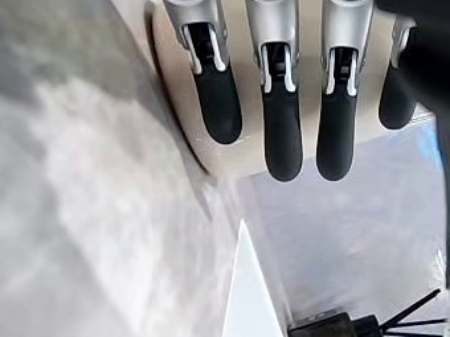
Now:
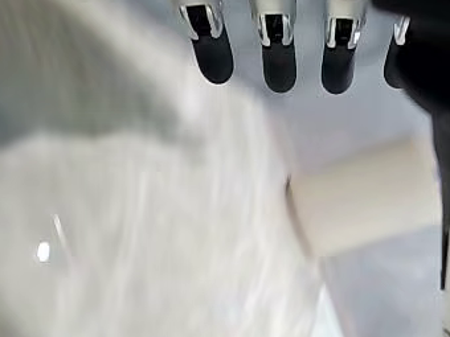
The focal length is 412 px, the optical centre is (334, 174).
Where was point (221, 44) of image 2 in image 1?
moved
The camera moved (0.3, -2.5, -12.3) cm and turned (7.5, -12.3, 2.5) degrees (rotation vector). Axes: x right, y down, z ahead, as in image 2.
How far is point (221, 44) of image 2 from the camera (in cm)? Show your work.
Match in image 1: it moved, so can't triangulate
Depth ≈ 16.7 cm
